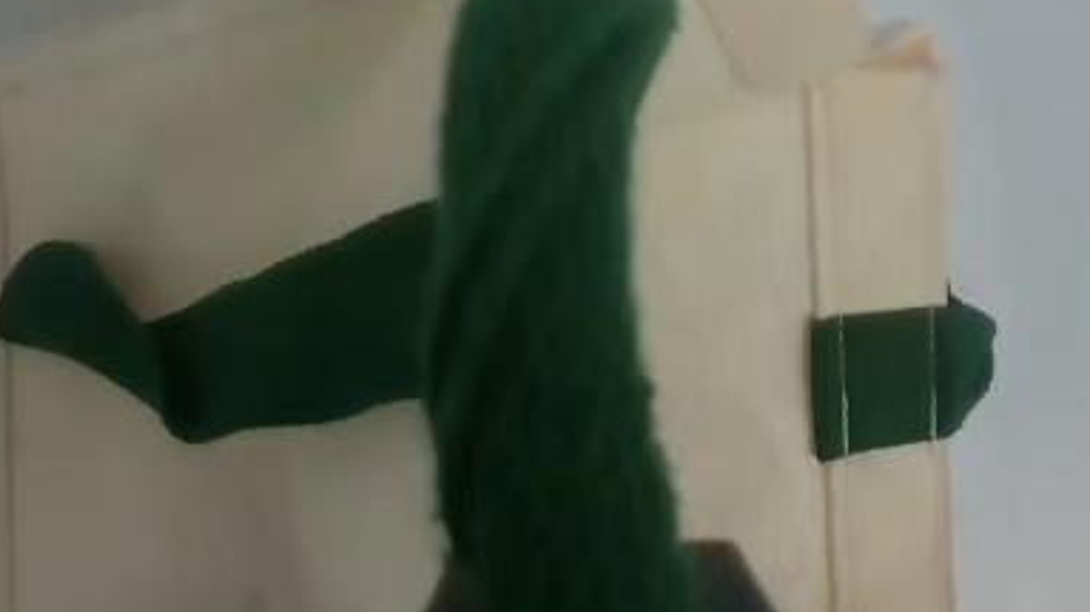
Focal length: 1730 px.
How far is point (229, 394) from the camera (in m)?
0.448
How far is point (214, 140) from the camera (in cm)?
47.5
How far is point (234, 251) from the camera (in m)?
0.463
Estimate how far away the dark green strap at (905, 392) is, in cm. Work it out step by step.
True span ≈ 3.6 cm
Edge pixels: (893, 312), (913, 439)
Apparent span = √((913 - 893)² + (439 - 312)²) = 129 px
Distance from the camera = focal length · true span / apparent span = 1730 · 3.6 / 129 = 48.3 cm
